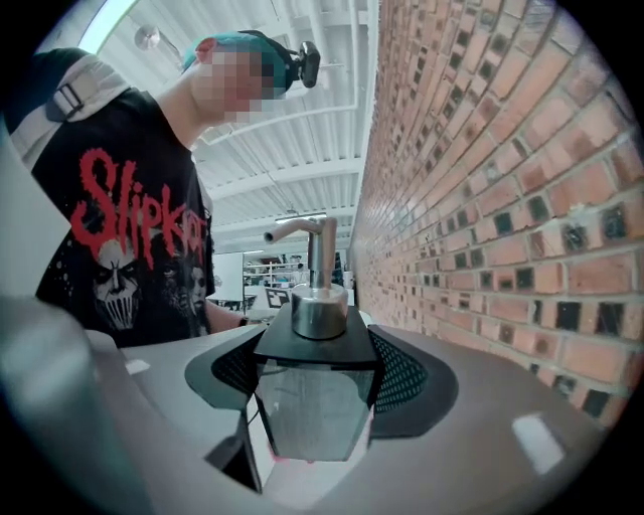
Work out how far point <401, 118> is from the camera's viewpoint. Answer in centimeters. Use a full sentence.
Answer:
Measured from the camera, point <401, 118> is 42.1 cm away.
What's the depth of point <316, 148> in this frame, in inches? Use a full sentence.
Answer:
In this image, the depth of point <316, 148> is roughly 73.2 in.
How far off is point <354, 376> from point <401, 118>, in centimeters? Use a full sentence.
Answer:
Going straight from point <401, 118> to point <354, 376> covers 73.0 cm.
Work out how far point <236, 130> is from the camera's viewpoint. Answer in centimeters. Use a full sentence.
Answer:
The distance between the lens and point <236, 130> is 130.4 cm.
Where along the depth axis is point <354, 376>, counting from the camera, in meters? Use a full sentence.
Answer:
Point <354, 376> has a depth from the camera of 0.067 m.
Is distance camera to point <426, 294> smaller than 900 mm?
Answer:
yes
